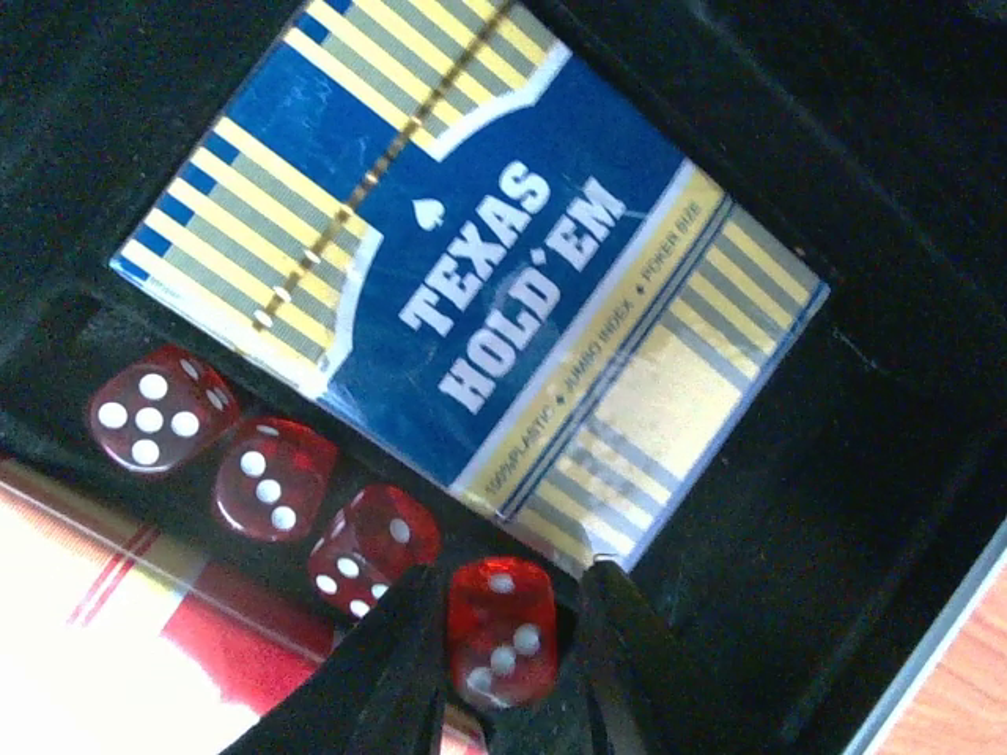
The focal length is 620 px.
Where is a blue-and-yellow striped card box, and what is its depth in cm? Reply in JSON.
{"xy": [546, 313], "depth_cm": 9.3}
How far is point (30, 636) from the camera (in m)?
0.085
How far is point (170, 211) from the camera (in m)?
0.082
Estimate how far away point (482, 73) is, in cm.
8.8
